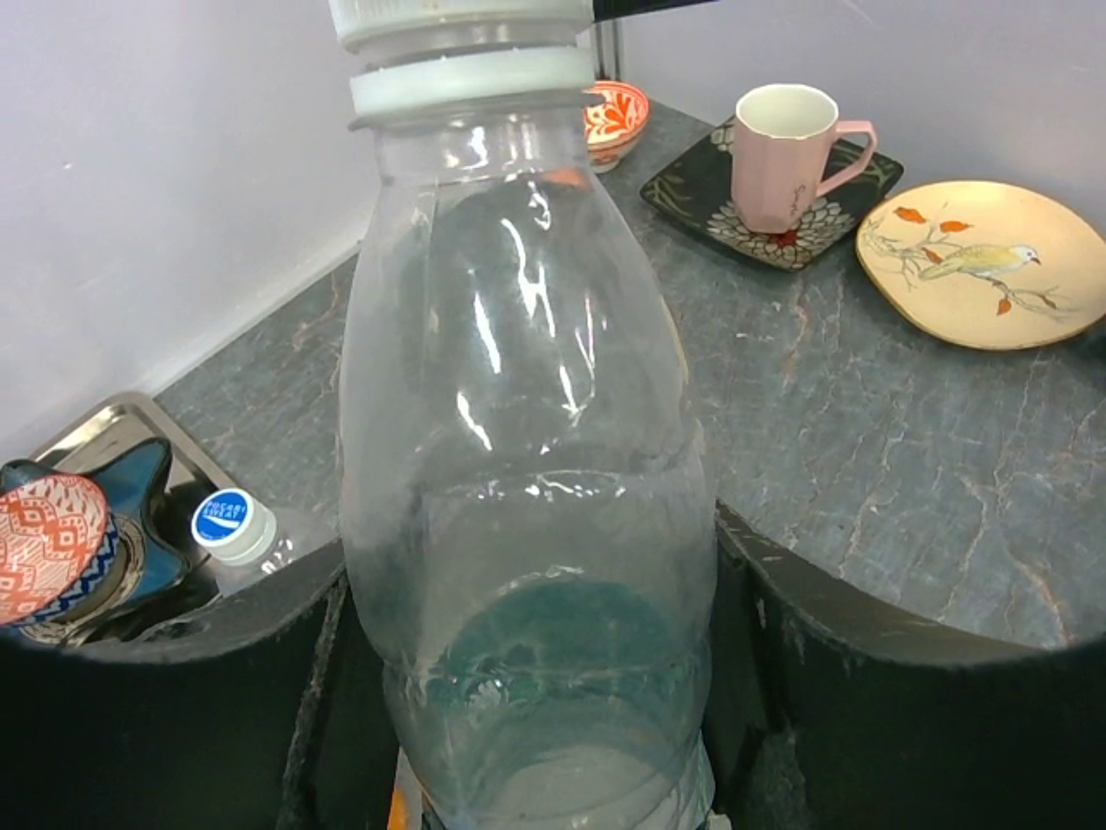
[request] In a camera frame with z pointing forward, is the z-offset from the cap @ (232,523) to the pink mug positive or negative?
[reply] Positive.
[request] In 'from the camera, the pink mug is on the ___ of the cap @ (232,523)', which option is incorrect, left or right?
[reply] Left.
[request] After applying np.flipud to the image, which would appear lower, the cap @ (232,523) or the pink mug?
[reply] The pink mug.
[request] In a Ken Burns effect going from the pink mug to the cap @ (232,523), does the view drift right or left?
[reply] Left.
